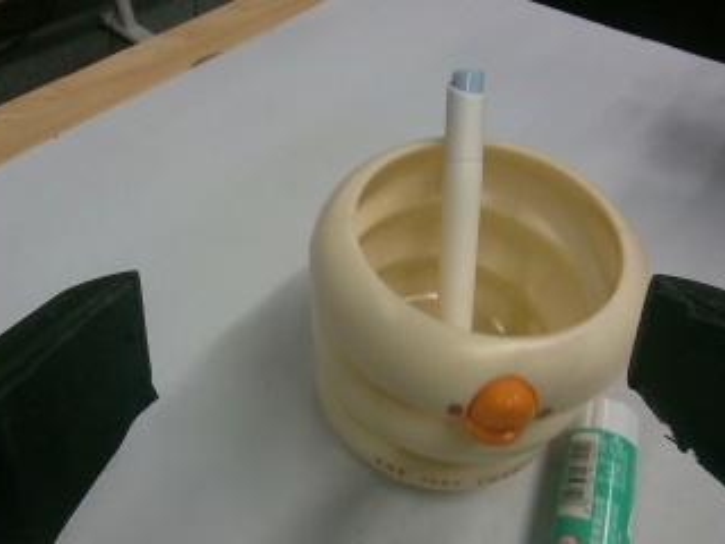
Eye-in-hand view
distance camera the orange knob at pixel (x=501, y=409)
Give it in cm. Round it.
12 centimeters
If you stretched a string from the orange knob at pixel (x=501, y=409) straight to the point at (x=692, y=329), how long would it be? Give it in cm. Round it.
5 centimeters
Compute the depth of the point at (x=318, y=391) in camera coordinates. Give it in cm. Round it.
20 centimeters
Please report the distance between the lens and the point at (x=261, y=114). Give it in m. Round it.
0.34 meters
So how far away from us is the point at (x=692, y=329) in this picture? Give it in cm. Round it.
8 centimeters
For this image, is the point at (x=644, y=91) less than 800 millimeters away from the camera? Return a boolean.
true
